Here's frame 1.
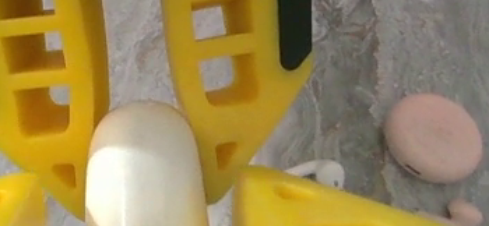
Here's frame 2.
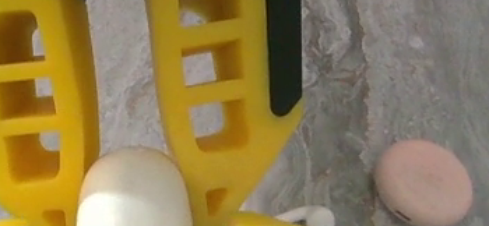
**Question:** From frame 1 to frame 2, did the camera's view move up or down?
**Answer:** up

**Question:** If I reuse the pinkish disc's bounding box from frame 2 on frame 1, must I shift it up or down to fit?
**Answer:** up

